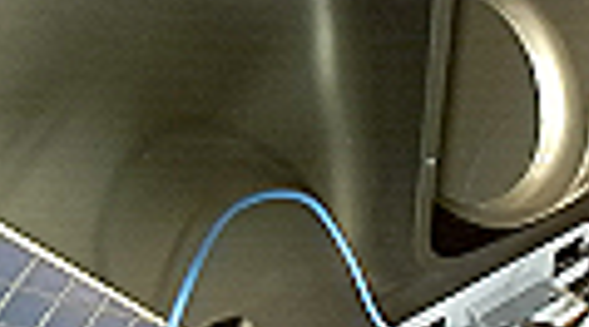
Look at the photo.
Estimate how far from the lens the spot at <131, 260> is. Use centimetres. Approx. 18.9 cm
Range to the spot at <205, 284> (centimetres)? Approx. 21.0 cm
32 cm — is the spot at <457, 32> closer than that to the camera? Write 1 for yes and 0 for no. 1
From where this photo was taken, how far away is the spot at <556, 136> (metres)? Approx. 0.161 m
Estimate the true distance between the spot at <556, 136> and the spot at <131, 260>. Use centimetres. Approx. 17.5 cm
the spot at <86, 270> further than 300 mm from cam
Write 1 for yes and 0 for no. 0
